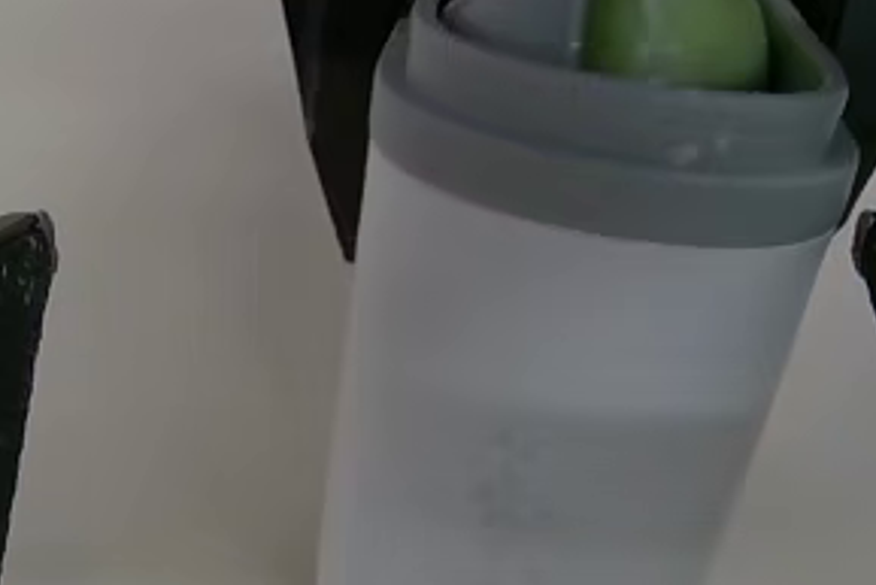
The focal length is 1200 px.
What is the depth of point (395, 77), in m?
0.107
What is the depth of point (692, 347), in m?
0.101
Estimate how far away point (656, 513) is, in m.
0.109
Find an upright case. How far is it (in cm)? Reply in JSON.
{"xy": [577, 374], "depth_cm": 10.2}
